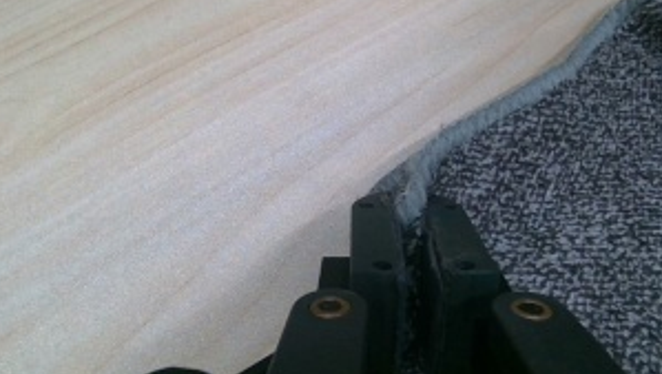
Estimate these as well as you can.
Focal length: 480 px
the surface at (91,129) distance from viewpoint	13 centimetres
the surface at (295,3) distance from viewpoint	14 centimetres
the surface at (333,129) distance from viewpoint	13 centimetres
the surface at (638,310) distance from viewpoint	9 centimetres
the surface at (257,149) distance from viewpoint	12 centimetres
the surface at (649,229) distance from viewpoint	9 centimetres
